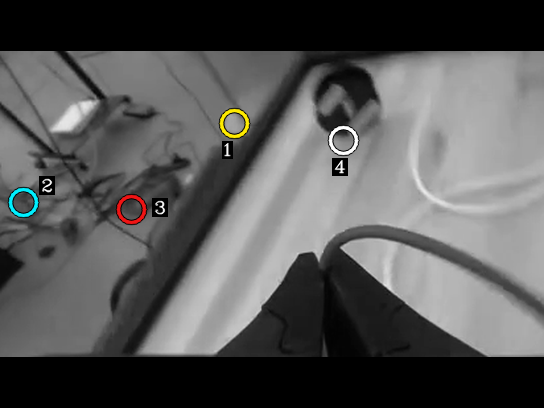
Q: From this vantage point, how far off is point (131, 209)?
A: About 2.03 m.
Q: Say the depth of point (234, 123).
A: About 2.10 m.
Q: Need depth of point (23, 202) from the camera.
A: About 2.40 m.
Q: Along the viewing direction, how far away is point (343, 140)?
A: About 0.46 m.
